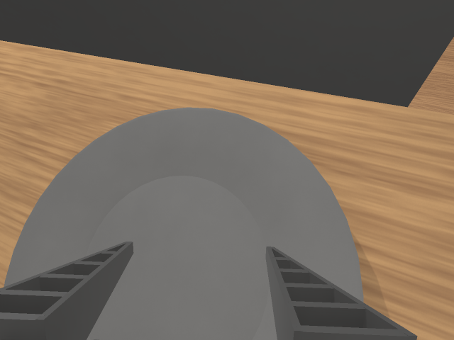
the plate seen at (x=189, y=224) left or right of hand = left
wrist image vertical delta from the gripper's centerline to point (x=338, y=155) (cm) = up 4
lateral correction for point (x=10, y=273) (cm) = left 16
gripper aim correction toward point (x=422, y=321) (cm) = right 13 / down 5
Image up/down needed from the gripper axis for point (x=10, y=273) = down
